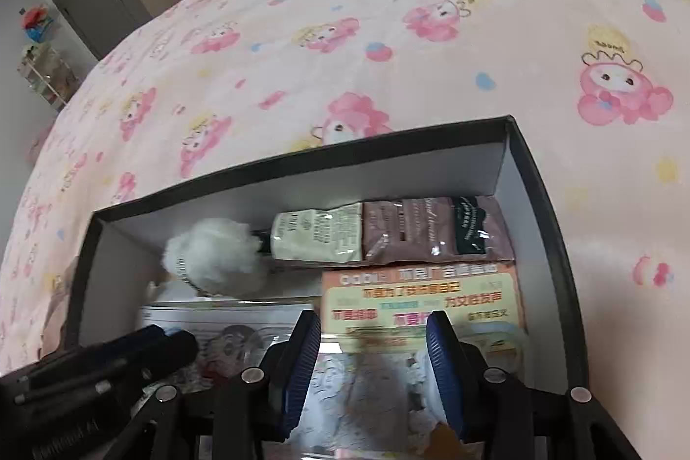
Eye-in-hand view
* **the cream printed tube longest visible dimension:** 5 centimeters
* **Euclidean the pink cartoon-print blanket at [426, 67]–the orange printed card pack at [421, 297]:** 19 centimeters
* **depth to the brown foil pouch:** 15 centimeters
